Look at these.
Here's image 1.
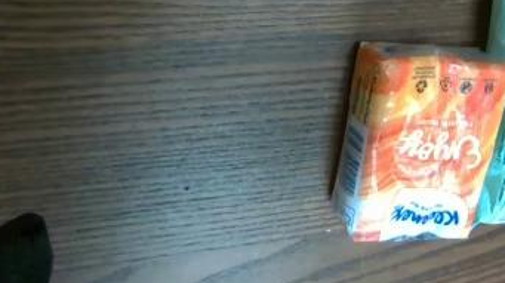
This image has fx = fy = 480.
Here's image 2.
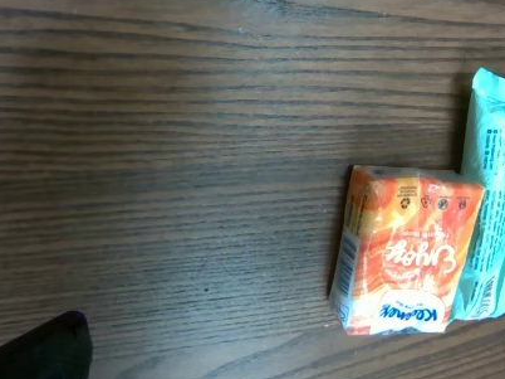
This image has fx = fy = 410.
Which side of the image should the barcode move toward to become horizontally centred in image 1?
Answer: left
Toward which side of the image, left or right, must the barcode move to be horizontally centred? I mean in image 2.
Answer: left
